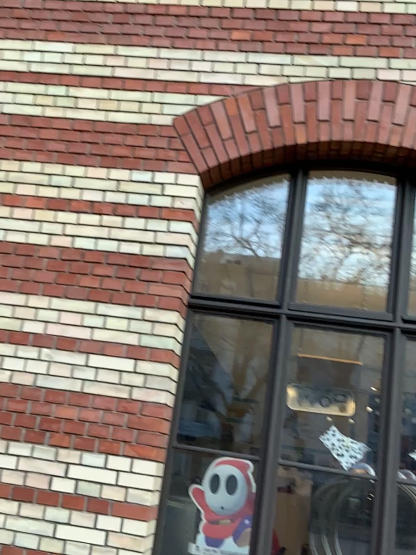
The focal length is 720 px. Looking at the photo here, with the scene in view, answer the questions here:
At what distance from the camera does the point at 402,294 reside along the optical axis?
3960mm

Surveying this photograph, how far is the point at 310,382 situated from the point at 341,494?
1.92ft

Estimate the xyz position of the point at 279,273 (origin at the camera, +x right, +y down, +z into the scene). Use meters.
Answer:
(0.40, -0.02, 4.04)

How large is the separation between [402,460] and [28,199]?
2.45 metres

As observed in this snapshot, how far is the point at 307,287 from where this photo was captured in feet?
13.2

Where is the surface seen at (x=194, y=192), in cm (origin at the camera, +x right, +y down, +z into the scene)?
(-7, -47, 399)

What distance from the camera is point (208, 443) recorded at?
402 centimetres

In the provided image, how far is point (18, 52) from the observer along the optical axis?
4288 millimetres

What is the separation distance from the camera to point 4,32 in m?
4.34

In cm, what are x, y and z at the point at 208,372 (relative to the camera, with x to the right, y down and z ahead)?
(0, 52, 401)

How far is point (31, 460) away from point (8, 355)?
56cm

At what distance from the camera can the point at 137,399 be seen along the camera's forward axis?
12.2 ft

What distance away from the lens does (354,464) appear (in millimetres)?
3814

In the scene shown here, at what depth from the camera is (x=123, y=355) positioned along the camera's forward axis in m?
3.78

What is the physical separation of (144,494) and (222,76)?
2.31 m

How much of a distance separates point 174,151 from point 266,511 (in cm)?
199

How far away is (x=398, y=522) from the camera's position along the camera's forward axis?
148 inches

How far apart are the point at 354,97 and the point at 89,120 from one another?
1.50m
